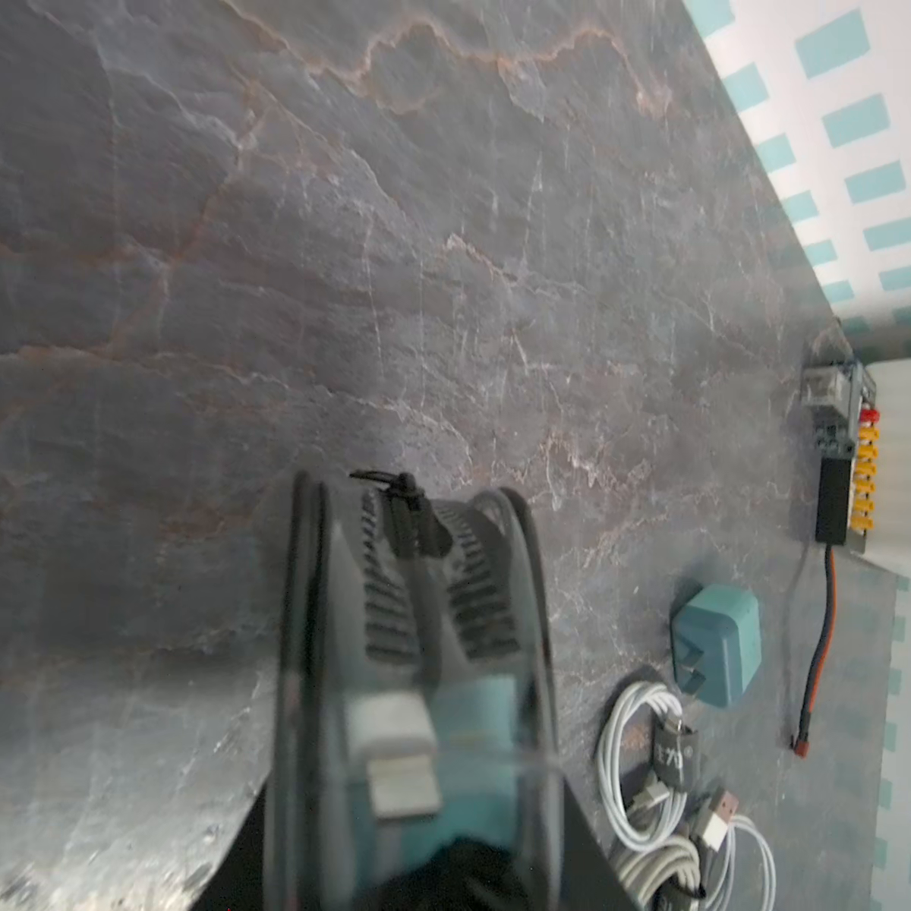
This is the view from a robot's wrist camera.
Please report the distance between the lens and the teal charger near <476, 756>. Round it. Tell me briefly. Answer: Roughly 0.05 meters from the viewpoint.
